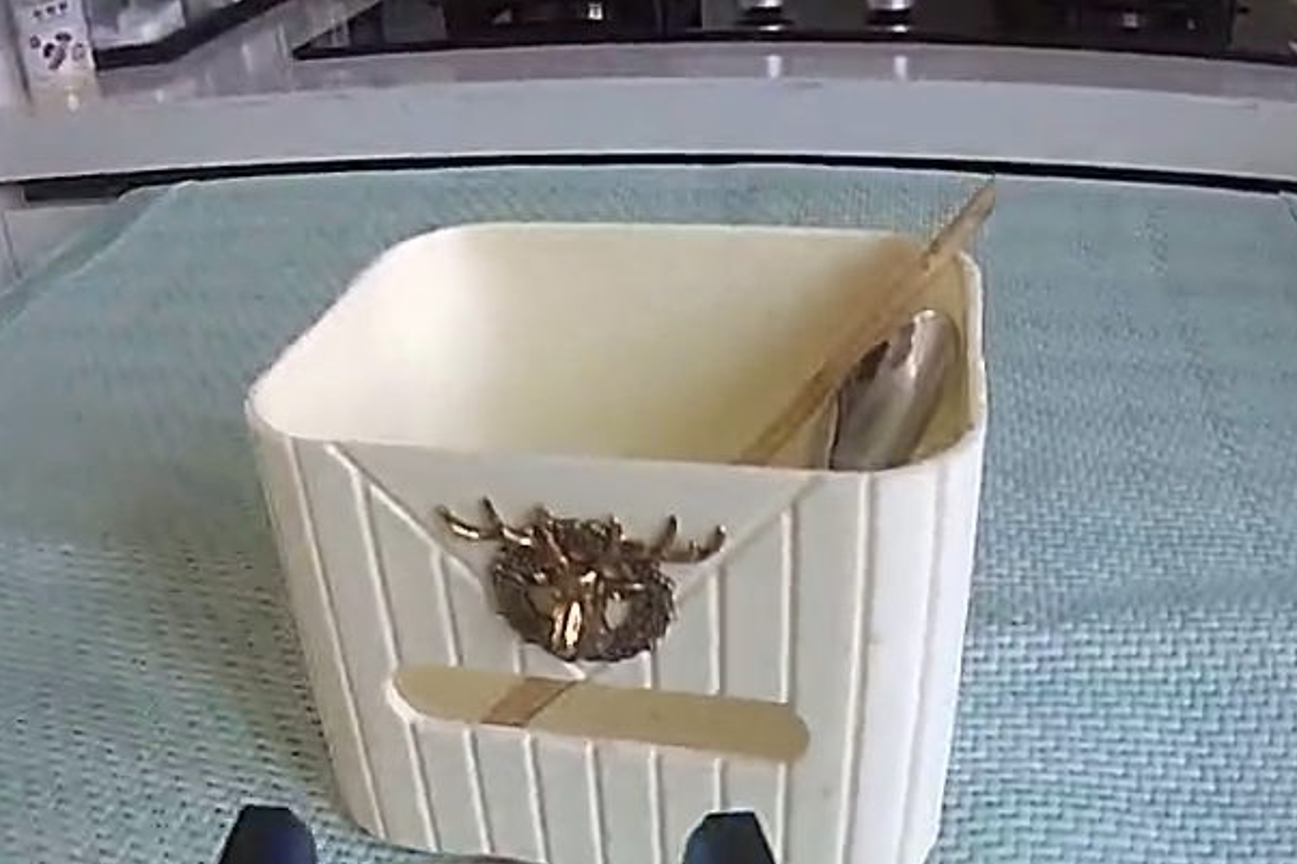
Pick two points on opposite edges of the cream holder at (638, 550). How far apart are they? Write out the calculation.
True span ≈ 15.1 cm
Edge pixels: (272, 517), (970, 579)
Span in the image = √((970 - 272)² + (579 - 517)²) = 701 px
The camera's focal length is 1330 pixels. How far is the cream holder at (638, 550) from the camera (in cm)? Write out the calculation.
Depth = focal length · true span / span in the image = 1330 · 15.1 / 701 = 28.6 cm
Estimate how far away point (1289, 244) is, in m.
0.60
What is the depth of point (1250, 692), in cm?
34.1
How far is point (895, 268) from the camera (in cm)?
33.6
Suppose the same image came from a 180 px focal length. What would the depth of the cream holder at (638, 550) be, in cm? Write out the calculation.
Depth = focal length · true span / span in the image = 180 · 15.1 / 701 = 3.9 cm
